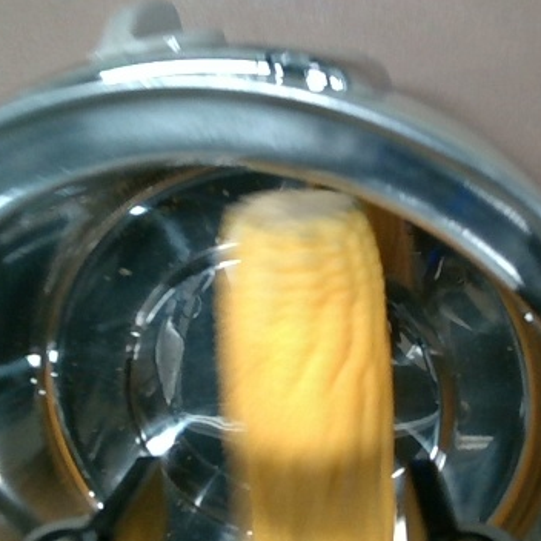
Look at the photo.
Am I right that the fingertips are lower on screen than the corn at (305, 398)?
Yes
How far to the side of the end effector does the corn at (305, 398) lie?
Right: 5 mm
